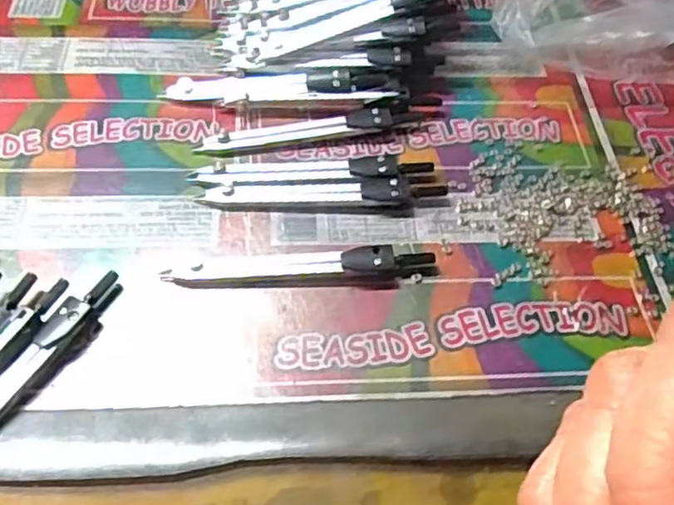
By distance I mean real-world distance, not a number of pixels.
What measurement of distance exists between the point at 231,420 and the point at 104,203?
124mm

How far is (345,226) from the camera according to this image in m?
0.302

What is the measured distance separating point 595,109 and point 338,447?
0.237m

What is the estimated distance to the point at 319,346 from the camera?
0.872 ft

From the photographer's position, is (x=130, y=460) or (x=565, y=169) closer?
(x=130, y=460)

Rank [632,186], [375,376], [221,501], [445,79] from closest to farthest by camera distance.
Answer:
[221,501] → [375,376] → [632,186] → [445,79]

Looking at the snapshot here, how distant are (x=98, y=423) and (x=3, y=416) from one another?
35 mm

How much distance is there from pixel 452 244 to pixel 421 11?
0.130 m

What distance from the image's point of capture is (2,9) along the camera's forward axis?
1.233ft

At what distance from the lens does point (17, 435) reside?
0.238 meters

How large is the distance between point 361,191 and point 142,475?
0.153 meters

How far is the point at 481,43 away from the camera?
0.382 m

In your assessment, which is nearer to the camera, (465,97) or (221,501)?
(221,501)

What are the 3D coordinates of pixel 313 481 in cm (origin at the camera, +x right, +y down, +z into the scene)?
(-0.8, 8.2, 23.5)

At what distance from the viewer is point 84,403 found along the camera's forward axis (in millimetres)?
249

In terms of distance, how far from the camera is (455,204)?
31.2cm

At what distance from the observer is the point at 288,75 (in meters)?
0.339

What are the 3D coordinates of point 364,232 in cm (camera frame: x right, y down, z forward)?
(1.3, -0.9, 30.1)

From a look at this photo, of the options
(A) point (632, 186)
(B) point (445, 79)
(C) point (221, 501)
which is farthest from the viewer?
(B) point (445, 79)

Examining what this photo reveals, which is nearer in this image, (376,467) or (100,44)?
(376,467)

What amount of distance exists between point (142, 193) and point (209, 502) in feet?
0.484

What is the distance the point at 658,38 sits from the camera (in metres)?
0.358

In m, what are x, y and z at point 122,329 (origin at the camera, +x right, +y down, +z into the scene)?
(-0.088, 0.032, 0.269)
